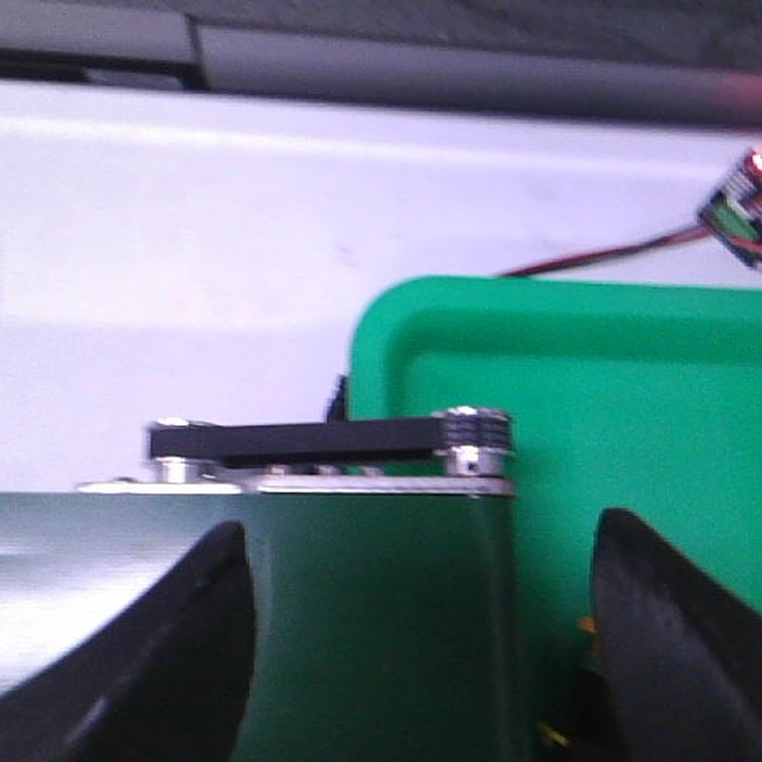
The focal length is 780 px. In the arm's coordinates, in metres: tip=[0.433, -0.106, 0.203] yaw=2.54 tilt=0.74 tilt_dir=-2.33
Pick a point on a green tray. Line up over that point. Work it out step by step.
Green tray: pixel (756, 419)
Spot straight below the gripper: (379, 621)
Offset right in the image ~ 0.167 m
Offset up in the image ~ 0.084 m
Image right, in the arm's axes = (cos(yaw), sin(yaw)) = (cos(2.54), sin(2.54)) = (-0.824, 0.566)
Image up, in the arm's axes = (-sin(yaw), cos(yaw)) = (-0.566, -0.824)
Move = offset right * image right + offset up * image up = 0.167 * (-0.824, 0.566) + 0.084 * (-0.566, -0.824) = (-0.185, 0.025) m
Goal = tip + move = (0.433, -0.106) + (-0.185, 0.025) = (0.248, -0.081) m
Length of the move = sqrt((-0.185)**2 + 0.025**2) = 0.187 m
Lined up to begin with (within 0.02 m)? 0.187 >= 0.02, so no
